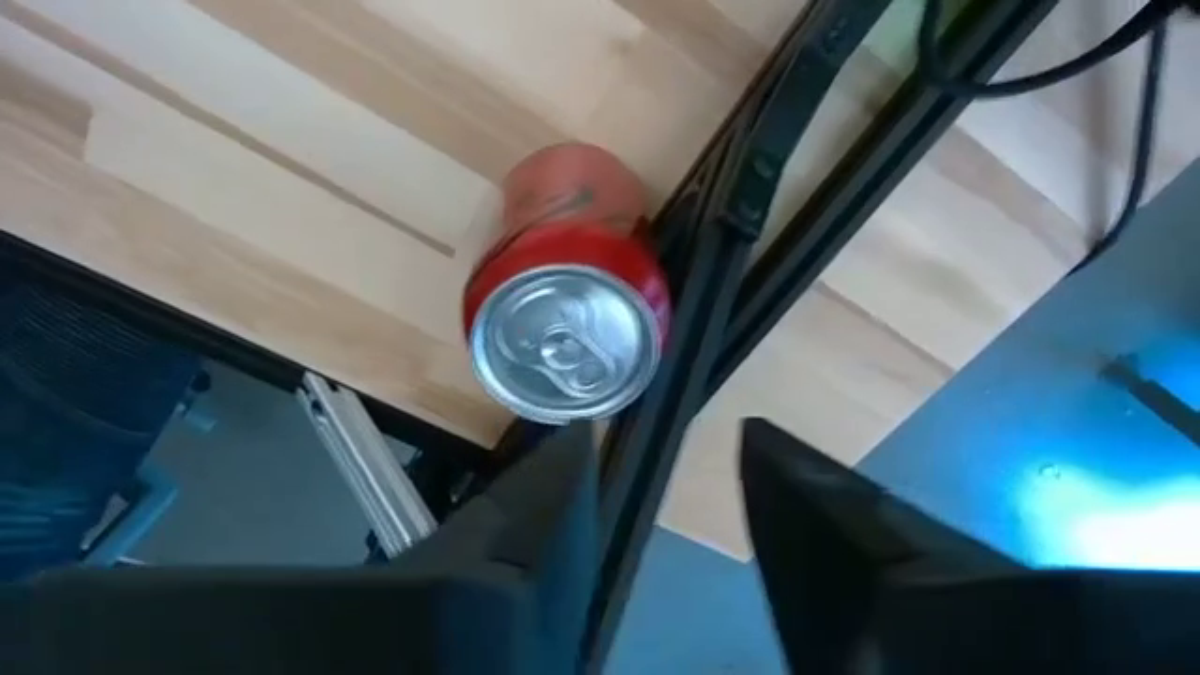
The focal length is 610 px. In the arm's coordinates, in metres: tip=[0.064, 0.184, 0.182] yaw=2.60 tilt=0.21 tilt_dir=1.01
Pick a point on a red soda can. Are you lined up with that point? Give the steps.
Red soda can: pixel (565, 297)
Spot straight below the gripper: (647, 256)
Error right in the image ≈ -0.023 m
Error up in the image ≈ -0.007 m
Image right, in the arm's axes = (cos(yaw), sin(yaw)) = (cos(2.60), sin(2.60)) = (-0.857, 0.516)
Image up, in the arm's axes = (-sin(yaw), cos(yaw)) = (-0.516, -0.857)
Move = error right × image right + error up × image up = -0.023 × (-0.857, 0.516) + (-0.007) × (-0.516, -0.857) = (0.023, -0.006) m
Target = tip + move = (0.064, 0.184) + (0.023, -0.006) = (0.087, 0.178) m
Length of the move = √(0.023² + (-0.006)²) = 0.024 m
Lined up (within 0.02 m)? 0.024 ≥ 0.02, so no
